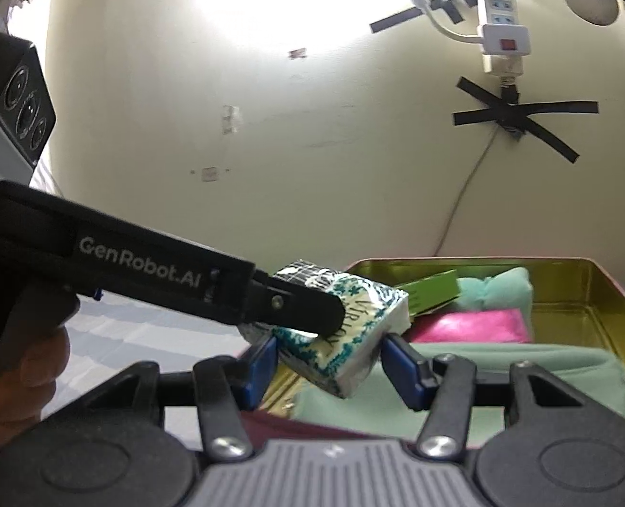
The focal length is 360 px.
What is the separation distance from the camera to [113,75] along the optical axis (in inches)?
24.29

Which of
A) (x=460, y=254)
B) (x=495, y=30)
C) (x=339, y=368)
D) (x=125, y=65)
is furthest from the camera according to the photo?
(x=125, y=65)

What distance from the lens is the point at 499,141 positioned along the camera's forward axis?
0.432 metres

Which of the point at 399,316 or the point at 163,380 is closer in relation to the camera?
the point at 163,380

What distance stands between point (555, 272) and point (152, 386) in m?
0.418

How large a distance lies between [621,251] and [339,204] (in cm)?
46.6

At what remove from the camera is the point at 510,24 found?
13.48 inches

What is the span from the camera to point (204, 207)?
63.0cm

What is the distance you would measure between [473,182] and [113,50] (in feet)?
2.500

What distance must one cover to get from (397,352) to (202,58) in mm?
613

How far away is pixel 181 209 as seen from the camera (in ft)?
2.140

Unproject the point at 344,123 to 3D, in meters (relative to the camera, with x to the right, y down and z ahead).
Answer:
(0.046, -0.193, 0.503)

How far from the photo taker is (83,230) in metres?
0.082

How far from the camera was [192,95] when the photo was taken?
572 millimetres

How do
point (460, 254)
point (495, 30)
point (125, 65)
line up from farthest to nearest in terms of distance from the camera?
point (125, 65)
point (460, 254)
point (495, 30)

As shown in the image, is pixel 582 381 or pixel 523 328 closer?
pixel 582 381

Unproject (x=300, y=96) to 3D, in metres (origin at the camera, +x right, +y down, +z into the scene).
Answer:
(-0.021, -0.243, 0.512)

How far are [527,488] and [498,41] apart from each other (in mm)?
467

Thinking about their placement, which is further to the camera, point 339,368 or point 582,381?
point 582,381

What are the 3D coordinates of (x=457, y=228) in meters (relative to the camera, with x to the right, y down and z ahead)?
(0.212, -0.037, 0.491)

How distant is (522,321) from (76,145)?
0.949m

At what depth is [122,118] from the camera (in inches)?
25.18

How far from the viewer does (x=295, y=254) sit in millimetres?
595
